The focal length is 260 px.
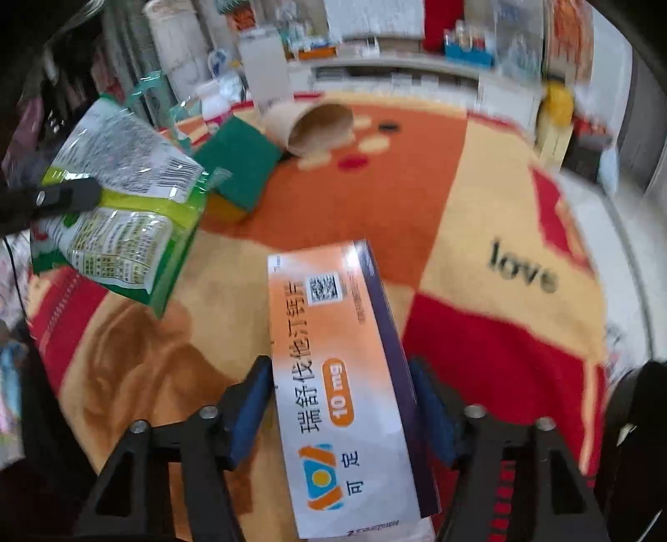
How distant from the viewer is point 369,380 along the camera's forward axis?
95 mm

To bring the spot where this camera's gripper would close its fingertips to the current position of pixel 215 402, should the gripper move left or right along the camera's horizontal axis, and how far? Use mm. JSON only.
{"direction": "left", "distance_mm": 65}

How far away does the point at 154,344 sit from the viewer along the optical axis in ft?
0.466

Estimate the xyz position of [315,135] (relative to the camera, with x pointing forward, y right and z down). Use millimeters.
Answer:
(245, -22, -177)

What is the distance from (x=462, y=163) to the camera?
20.3 centimetres

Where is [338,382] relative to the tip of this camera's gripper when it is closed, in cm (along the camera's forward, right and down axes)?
(-3.4, 0.0, -0.3)

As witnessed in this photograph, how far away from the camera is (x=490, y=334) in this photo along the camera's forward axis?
117 mm

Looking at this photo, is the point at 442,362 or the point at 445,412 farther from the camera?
the point at 442,362

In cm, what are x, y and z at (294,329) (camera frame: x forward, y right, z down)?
(10.8, -1.7, 1.5)

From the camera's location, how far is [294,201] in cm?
19.4

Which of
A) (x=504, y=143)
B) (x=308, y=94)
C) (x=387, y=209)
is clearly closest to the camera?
(x=387, y=209)

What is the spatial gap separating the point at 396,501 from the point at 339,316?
0.078 metres

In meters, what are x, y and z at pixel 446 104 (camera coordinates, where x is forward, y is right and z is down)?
(0.309, 0.184, -0.317)

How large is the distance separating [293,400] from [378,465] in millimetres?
41

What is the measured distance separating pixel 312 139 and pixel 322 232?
5.80 inches

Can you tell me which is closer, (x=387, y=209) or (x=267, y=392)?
(x=267, y=392)

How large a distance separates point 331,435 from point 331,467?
1.2 centimetres

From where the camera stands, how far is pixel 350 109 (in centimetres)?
22.3

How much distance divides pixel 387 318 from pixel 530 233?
14.4 cm

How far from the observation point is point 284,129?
20.4cm

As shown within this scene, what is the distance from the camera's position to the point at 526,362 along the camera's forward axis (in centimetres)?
10.5

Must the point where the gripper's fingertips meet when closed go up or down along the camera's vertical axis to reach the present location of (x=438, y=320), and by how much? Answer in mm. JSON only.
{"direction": "up", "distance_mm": 23}

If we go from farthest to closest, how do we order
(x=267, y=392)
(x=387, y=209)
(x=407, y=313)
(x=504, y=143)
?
(x=504, y=143), (x=387, y=209), (x=407, y=313), (x=267, y=392)

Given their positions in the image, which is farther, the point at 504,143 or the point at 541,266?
the point at 504,143

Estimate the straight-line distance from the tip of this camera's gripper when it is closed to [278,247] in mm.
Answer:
89

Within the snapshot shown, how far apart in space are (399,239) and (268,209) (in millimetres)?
106

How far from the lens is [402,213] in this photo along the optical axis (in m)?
0.171
